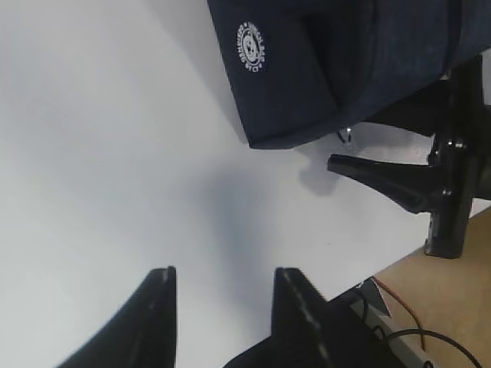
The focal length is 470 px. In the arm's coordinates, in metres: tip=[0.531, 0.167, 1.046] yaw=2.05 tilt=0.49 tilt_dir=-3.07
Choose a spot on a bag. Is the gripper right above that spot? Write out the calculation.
Bag: at (326, 45)
Where the gripper would land: (154, 249)
Error right in the picture ≈ 0.082 m
Error up in the picture ≈ 0.121 m
Picture right, in the arm's axes = (cos(yaw), sin(yaw)) = (cos(2.05), sin(2.05)) = (-0.461, 0.887)
Picture up, in the arm's axes = (-sin(yaw), cos(yaw)) = (-0.887, -0.461)
Move = error right * picture right + error up * picture up = 0.082 * (-0.461, 0.887) + 0.121 * (-0.887, -0.461) = (-0.145, 0.017) m
New position = tip + move = (0.531, 0.167) + (-0.145, 0.017) = (0.386, 0.184) m
Length of the move = sqrt((-0.145)^2 + 0.017^2) = 0.146 m
Lined up (within 0.02 m)? 0.146 >= 0.02, so no
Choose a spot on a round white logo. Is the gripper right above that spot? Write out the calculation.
Round white logo: at (250, 42)
Where the gripper would land: (154, 249)
Error right in the picture ≈ 0.059 m
Error up in the picture ≈ 0.148 m
Picture right, in the arm's axes = (cos(yaw), sin(yaw)) = (cos(2.05), sin(2.05)) = (-0.461, 0.887)
Picture up, in the arm's axes = (-sin(yaw), cos(yaw)) = (-0.887, -0.461)
Move = error right * picture right + error up * picture up = 0.059 * (-0.461, 0.887) + 0.148 * (-0.887, -0.461) = (-0.158, -0.016) m
New position = tip + move = (0.531, 0.167) + (-0.158, -0.016) = (0.373, 0.151) m
Length of the move = sqrt((-0.158)^2 + (-0.016)^2) = 0.159 m
Lined up (within 0.02 m)? 0.159 >= 0.02, so no
